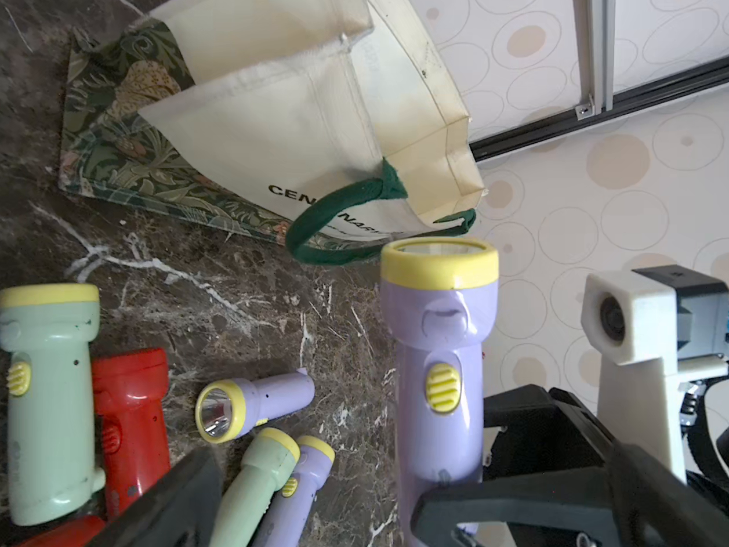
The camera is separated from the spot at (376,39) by 40.2 cm.
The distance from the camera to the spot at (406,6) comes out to 37.7 cm.
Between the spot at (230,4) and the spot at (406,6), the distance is 19.7 cm.
